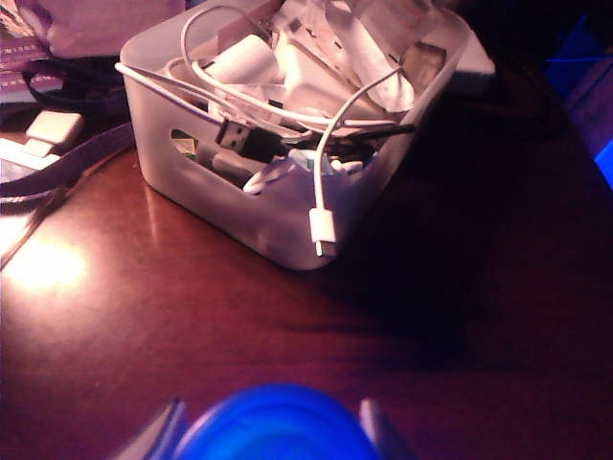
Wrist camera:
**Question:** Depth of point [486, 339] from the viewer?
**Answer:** 26.4 centimetres

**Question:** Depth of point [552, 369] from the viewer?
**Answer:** 26.1 centimetres

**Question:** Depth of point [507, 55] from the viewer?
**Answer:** 48.0 centimetres

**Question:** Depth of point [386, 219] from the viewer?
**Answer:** 30.8 centimetres

